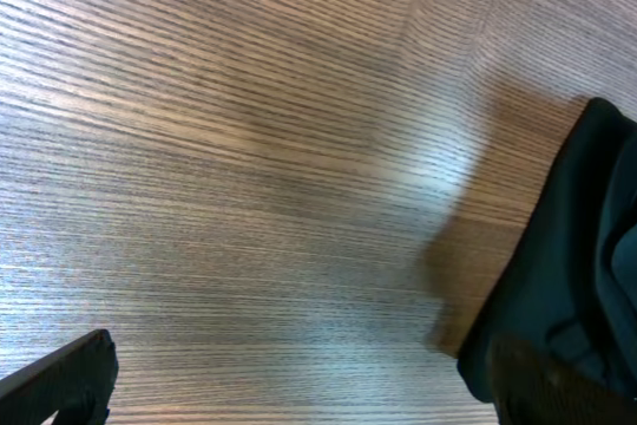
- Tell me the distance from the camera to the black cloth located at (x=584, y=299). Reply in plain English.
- The black cloth located at (x=584, y=299) is at a depth of 0.230 m.
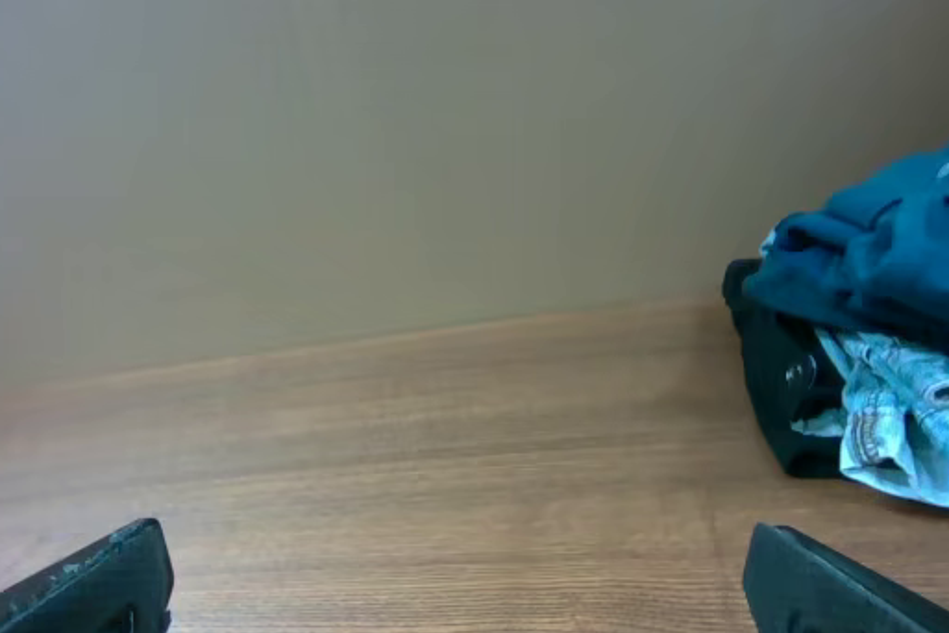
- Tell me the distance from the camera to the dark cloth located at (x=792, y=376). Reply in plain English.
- The dark cloth located at (x=792, y=376) is at a depth of 0.376 m.
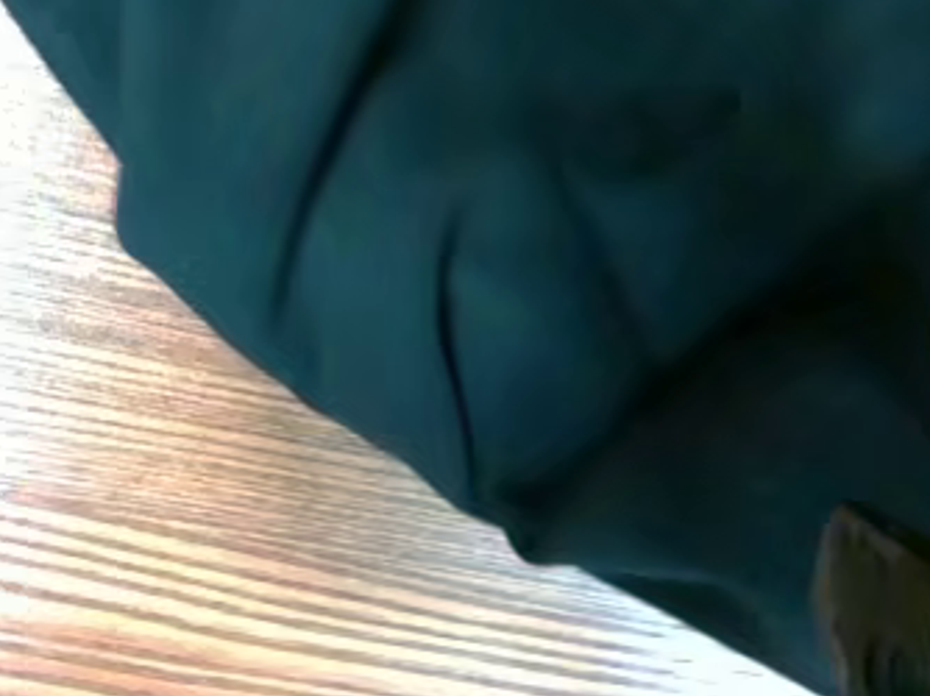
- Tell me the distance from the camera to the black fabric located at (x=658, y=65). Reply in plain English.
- The black fabric located at (x=658, y=65) is at a depth of 0.170 m.
